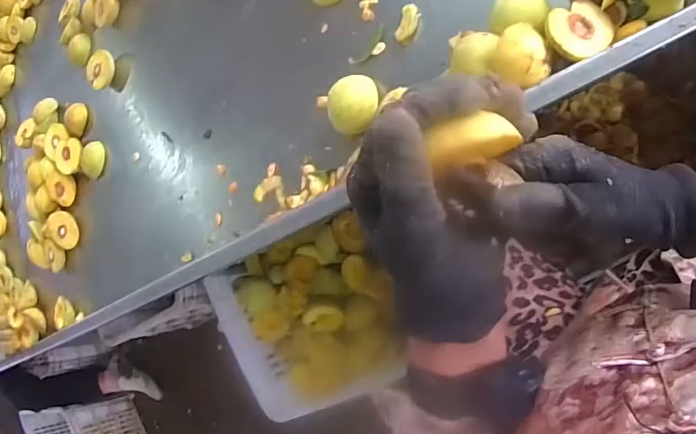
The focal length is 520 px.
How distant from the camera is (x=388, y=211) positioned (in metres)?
0.27

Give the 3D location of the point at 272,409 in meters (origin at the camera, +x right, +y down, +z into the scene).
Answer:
(-0.144, 0.318, 0.813)

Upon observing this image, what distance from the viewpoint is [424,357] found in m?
0.31

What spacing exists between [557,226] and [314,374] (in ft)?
2.16

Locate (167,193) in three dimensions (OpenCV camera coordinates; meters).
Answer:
(-0.267, -0.022, 0.722)

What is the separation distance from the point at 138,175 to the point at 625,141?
2.382 feet

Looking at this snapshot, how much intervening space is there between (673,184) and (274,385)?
0.74 m

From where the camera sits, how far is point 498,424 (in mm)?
292

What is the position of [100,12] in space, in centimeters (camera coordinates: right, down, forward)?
(-46.4, -31.3, 78.7)

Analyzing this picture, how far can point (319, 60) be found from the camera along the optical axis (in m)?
0.58

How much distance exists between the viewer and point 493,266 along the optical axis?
0.29m

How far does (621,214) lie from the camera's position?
24.8 cm

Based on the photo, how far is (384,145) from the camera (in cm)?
24.9

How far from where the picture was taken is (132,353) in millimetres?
1494

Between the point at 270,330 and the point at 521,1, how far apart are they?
67.3 cm

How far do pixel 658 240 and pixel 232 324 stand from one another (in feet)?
2.42

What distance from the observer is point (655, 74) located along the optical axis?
24.58 inches
